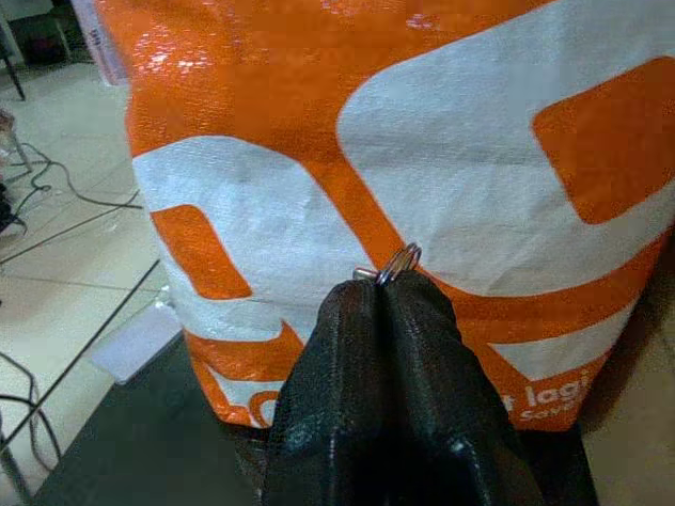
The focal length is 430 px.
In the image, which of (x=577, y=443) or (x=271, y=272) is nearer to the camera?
(x=271, y=272)

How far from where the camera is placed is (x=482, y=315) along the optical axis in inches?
8.43

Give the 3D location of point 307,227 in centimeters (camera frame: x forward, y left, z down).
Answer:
(20.5, 1.5, -1.2)

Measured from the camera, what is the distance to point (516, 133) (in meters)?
0.16

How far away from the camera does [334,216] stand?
0.20 meters

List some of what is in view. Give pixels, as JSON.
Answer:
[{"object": "small metal ring", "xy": [398, 261]}]

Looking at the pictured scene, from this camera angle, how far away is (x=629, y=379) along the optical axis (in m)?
0.26

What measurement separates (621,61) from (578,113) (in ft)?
0.07

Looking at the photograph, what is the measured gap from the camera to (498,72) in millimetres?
148

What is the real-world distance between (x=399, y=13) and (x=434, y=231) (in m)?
0.09

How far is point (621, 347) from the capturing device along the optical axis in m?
0.27

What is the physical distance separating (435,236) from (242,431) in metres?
0.23

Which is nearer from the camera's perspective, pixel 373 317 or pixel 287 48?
pixel 373 317

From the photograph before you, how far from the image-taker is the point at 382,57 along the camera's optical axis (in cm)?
15.4

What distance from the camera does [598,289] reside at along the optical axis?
0.20m

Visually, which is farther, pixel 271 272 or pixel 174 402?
pixel 174 402

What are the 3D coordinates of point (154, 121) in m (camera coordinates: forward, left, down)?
(0.205, 0.088, -0.063)

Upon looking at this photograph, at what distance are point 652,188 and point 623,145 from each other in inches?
1.10
